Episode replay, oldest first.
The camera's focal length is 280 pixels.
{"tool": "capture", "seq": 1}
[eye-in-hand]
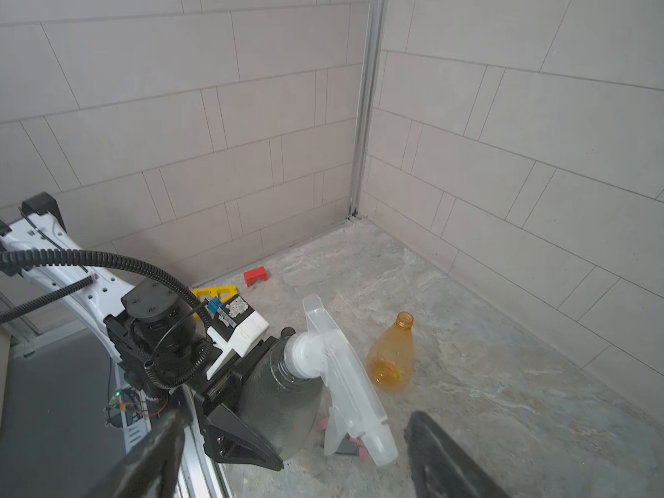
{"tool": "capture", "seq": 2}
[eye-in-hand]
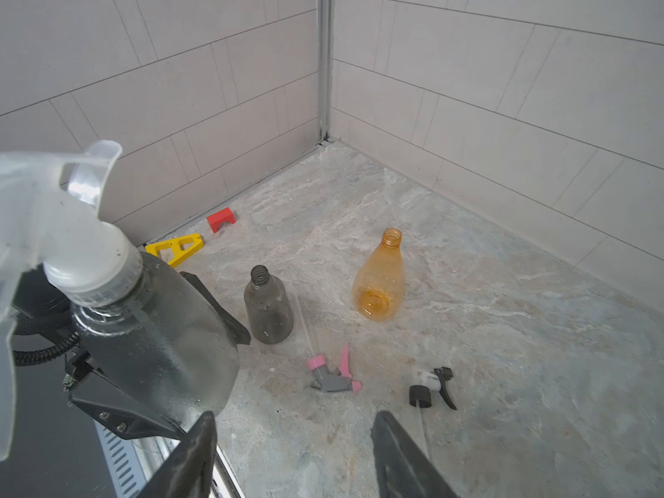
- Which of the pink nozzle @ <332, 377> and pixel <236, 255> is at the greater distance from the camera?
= pixel <236, 255>
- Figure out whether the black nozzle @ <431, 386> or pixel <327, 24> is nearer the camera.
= black nozzle @ <431, 386>
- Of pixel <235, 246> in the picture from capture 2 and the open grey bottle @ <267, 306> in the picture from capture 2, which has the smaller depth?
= open grey bottle @ <267, 306> in the picture from capture 2
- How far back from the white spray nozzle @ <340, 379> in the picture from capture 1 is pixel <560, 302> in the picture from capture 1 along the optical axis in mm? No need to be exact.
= 488
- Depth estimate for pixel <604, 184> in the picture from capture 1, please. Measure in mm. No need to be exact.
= 554
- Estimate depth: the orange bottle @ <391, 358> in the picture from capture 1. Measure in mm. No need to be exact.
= 536
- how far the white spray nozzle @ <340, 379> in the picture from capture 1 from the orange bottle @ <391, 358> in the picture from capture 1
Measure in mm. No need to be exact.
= 390
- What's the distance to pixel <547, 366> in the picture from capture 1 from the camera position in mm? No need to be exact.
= 650
